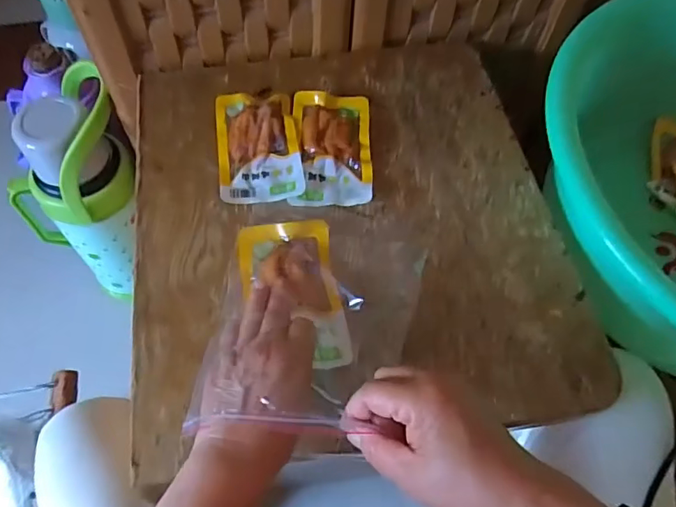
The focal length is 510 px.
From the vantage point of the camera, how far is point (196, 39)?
0.564 meters

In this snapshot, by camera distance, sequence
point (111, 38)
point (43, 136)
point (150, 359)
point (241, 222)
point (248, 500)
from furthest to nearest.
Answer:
point (43, 136), point (111, 38), point (241, 222), point (150, 359), point (248, 500)

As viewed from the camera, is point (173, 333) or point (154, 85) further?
point (154, 85)

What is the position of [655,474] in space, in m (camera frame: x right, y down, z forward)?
(0.255, 0.178, 0.423)

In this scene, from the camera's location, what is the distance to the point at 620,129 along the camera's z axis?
67.7 cm

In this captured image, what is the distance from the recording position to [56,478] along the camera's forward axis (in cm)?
42.2

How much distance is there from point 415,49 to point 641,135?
0.321 m

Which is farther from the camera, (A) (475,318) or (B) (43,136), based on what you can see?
(B) (43,136)

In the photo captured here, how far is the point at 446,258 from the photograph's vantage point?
0.473 meters

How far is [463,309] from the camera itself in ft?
1.477

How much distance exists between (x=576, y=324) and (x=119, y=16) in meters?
0.533

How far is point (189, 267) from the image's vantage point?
458mm

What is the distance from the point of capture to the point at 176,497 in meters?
0.295

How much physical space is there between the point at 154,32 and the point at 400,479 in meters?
0.507

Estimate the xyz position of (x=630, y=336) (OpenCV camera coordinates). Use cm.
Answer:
(29.1, 8.3, 52.2)

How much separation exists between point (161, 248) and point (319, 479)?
521mm

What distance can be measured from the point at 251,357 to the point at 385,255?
17.0 centimetres

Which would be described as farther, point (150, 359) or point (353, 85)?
point (353, 85)

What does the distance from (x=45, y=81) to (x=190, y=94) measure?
373 millimetres

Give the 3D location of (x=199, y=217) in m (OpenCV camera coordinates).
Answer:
(-0.133, -0.034, 0.481)

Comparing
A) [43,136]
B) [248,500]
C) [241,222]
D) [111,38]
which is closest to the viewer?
[248,500]

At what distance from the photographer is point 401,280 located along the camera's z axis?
445mm

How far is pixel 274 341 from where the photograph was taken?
36.2 centimetres
